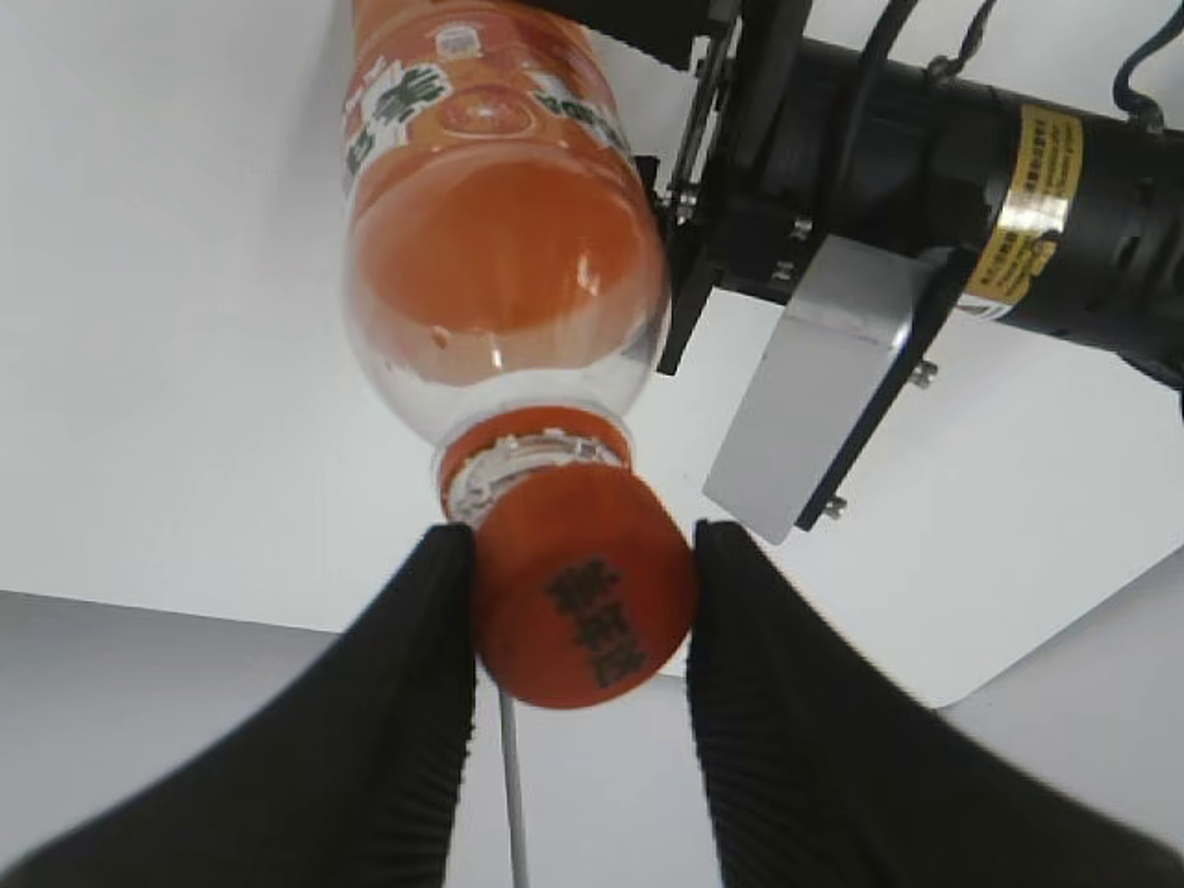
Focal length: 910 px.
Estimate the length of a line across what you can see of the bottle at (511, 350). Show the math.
Physical span ≈ 5.3 cm
Edges: (362, 363), (662, 337)
Span in pixels = sqrt((662 - 362)^2 + (363 - 337)^2) = 301 px
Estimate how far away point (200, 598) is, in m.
0.48
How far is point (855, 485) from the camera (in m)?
0.52
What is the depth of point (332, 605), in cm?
50.2
